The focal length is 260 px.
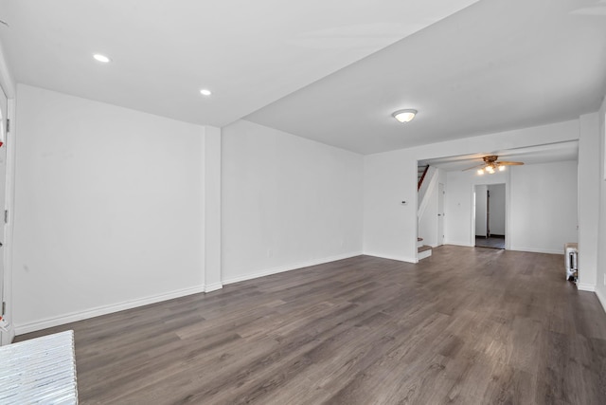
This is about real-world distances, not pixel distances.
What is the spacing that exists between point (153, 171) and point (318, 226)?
329 centimetres

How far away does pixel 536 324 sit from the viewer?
8.96 feet

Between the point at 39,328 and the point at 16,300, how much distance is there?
0.36 metres

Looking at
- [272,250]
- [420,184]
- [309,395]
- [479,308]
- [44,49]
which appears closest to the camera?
[309,395]

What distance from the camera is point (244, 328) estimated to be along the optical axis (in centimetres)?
265

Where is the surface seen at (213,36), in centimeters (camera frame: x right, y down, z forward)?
(-64, -119, 186)

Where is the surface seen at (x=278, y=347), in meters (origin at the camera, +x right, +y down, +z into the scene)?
(-0.21, 1.28, 2.30)

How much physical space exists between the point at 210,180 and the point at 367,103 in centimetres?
245

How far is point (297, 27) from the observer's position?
1771 millimetres

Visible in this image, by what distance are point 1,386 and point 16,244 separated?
8.33ft

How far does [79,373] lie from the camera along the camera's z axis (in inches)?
76.7

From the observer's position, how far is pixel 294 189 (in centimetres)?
509

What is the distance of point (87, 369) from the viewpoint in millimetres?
2008

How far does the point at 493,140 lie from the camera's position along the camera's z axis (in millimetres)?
4730

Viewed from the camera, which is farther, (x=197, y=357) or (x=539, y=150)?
(x=539, y=150)

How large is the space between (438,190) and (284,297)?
6868 mm

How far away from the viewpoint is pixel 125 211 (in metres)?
3.16

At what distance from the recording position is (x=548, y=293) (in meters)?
3.73

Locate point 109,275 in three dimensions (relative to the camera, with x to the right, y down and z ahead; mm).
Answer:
(-2269, 854, 3049)

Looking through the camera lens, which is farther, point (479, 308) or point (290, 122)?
point (290, 122)

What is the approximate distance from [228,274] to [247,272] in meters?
0.35

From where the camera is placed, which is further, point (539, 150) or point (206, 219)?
point (539, 150)

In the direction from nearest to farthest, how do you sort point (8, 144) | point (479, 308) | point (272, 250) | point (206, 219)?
point (8, 144) → point (479, 308) → point (206, 219) → point (272, 250)
